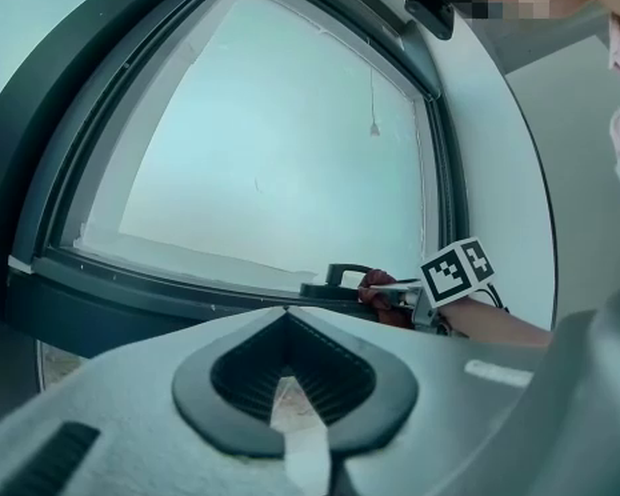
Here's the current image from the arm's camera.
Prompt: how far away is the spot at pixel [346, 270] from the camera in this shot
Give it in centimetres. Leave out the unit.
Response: 35.9

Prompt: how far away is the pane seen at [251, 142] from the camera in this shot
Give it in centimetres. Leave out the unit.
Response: 29.4

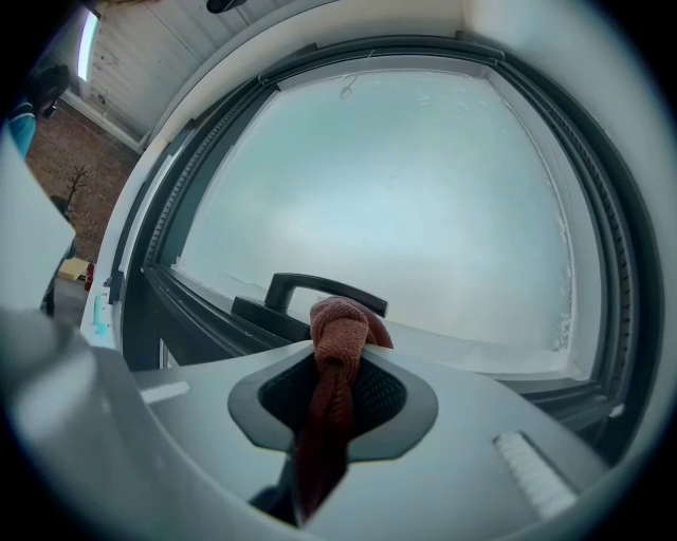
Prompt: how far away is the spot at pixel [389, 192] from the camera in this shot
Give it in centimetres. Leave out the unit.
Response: 18.9

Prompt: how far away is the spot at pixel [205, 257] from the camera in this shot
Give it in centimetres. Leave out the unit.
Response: 27.2

